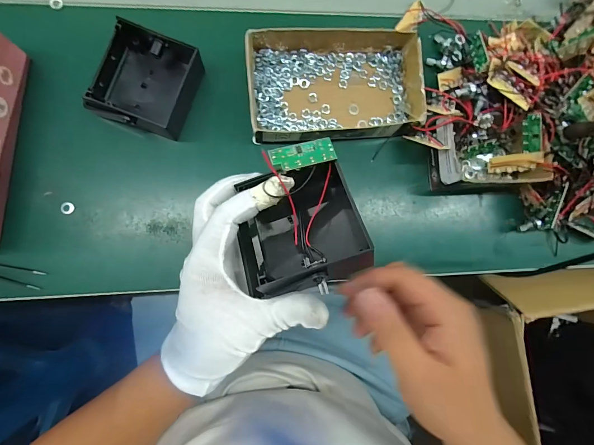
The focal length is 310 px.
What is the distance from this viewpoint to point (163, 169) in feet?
1.075

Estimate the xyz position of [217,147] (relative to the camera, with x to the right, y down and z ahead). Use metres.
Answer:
(-0.086, -0.082, 0.338)

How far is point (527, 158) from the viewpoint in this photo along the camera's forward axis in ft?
1.048

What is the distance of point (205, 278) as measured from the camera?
0.217 metres

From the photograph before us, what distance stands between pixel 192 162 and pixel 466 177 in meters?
0.304

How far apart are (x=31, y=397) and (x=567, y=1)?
1.157 m

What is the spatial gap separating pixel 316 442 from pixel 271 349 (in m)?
0.150

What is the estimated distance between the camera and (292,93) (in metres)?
0.340

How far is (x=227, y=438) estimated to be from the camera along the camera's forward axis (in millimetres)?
290

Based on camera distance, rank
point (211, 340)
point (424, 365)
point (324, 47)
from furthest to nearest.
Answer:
point (324, 47) > point (211, 340) > point (424, 365)

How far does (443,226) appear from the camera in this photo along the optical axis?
35.1 centimetres

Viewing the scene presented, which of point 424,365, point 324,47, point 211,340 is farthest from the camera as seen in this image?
point 324,47

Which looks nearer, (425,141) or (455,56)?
(425,141)

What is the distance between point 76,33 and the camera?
0.333 m

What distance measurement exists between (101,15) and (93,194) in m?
0.194

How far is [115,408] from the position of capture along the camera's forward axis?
238 mm

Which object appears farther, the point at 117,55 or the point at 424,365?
the point at 117,55

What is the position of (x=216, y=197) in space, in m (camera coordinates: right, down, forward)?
(-0.064, -0.020, 0.249)

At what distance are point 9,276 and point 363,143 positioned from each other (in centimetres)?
37.5

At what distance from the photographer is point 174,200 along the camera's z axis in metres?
0.327

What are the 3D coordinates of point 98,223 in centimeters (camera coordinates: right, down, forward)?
(-20.1, 0.1, 31.7)

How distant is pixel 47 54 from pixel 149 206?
18.9 centimetres

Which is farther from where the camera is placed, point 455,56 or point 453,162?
point 455,56
